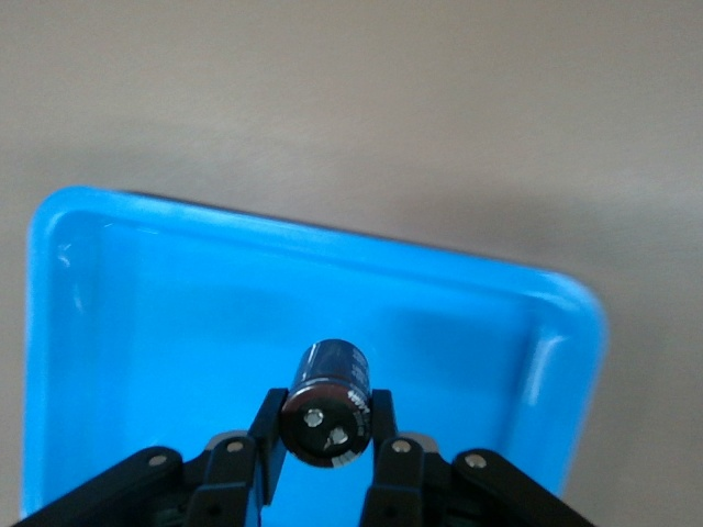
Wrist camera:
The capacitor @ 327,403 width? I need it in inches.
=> 1.1
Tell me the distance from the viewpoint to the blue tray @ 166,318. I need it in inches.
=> 11.1
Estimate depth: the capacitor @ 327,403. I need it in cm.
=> 13.6
